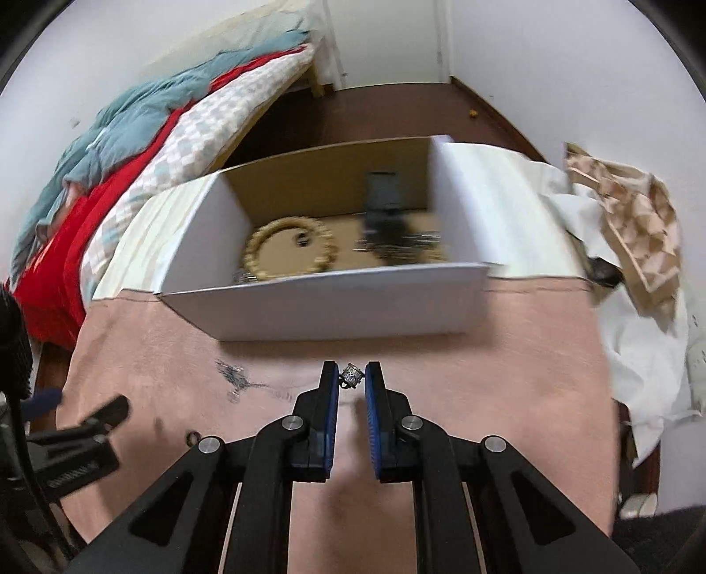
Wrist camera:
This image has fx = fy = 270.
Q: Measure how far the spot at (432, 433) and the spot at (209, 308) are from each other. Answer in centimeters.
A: ~12.6 cm
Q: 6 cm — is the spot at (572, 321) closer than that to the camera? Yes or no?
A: no
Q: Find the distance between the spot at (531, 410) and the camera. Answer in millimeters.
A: ~125 mm
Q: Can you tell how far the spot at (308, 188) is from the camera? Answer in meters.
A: ~0.202 m
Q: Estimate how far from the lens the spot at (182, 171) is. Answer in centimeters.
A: ~40.1 cm
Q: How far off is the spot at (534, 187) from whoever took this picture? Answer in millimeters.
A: ~217 mm
